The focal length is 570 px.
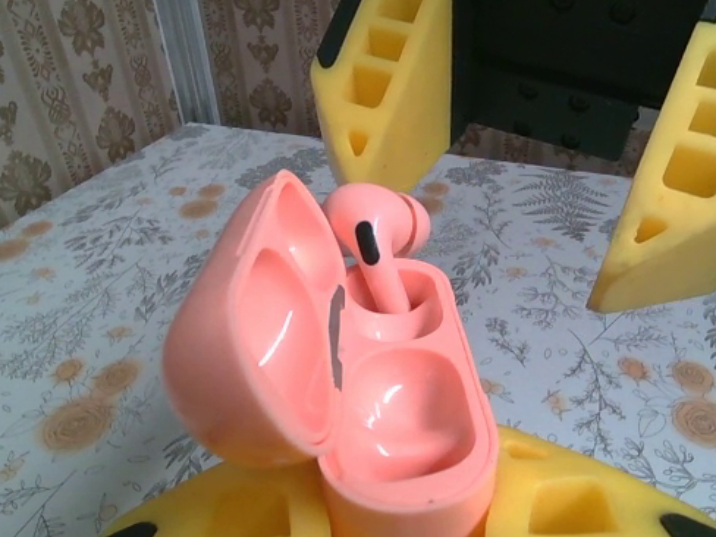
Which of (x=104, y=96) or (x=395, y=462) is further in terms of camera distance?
(x=104, y=96)

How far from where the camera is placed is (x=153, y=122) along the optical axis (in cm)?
80.5

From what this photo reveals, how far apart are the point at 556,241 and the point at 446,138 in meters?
0.384

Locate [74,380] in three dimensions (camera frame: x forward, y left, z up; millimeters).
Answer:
(417, 199, -79)

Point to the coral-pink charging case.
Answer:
[407, 451]

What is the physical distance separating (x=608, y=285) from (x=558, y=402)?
28.9 cm

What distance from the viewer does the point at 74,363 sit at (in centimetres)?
43.2

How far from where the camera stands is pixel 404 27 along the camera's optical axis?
0.443ft

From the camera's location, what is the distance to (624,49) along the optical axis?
14.7 centimetres

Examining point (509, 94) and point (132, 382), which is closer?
point (509, 94)

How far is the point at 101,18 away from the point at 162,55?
0.111 m

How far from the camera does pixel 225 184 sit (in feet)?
2.178

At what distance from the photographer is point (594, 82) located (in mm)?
160

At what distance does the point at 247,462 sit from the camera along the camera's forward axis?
6.4cm

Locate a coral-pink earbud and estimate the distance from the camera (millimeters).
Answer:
[380, 238], 104 millimeters

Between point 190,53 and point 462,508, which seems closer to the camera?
point 462,508

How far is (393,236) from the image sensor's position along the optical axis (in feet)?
0.355

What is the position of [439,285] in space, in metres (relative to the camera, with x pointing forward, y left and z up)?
(0.102, -0.015, -0.003)

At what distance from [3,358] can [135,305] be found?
0.097 m
